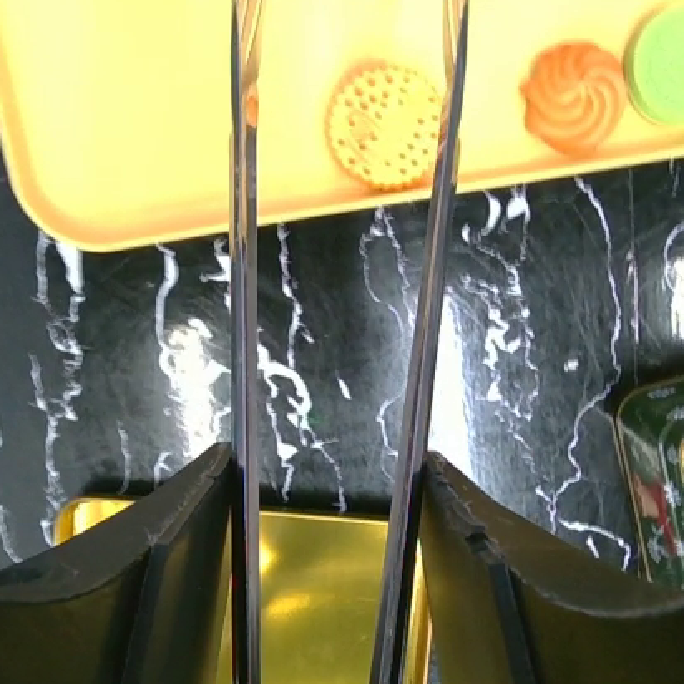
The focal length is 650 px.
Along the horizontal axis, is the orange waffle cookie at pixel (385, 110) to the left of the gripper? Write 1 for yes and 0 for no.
0
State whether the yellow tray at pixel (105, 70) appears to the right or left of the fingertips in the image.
Left.
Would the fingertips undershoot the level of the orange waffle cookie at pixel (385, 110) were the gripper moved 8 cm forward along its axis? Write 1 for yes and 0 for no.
1
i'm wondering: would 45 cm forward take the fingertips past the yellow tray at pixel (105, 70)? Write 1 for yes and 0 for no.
1
